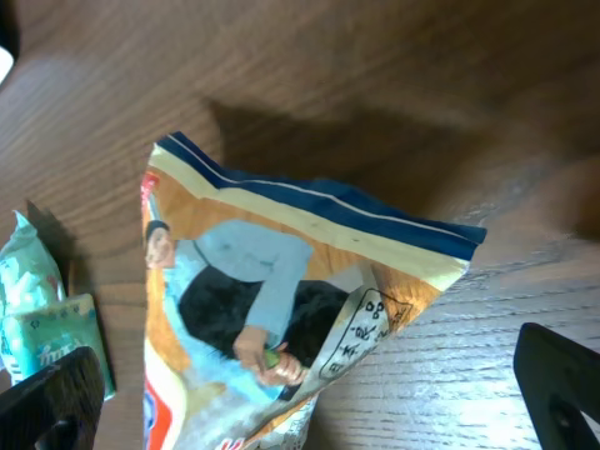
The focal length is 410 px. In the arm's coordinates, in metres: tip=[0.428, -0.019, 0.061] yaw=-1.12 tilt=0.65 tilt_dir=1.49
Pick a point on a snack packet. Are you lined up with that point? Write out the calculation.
Snack packet: at (295, 269)
Spot straight below the gripper: (306, 364)
Error right in the picture ≈ -0.010 m
Error up in the picture ≈ 0.020 m
Picture right, in the arm's axes = (cos(yaw), sin(yaw)) = (cos(-1.12), sin(-1.12)) = (0.436, -0.900)
Picture up, in the arm's axes = (-sin(yaw), cos(yaw)) = (0.900, 0.436)
Move = error right × picture right + error up × picture up = -0.010 × (0.436, -0.900) + 0.020 × (0.900, 0.436) = (0.014, 0.018) m
Goal = tip + move = (0.428, -0.019) + (0.014, 0.018) = (0.442, -0.001) m
Distance to move = √(0.014² + 0.018²) = 0.023 m
Lined up (within 0.02 m)? 0.023 ≥ 0.02, so no
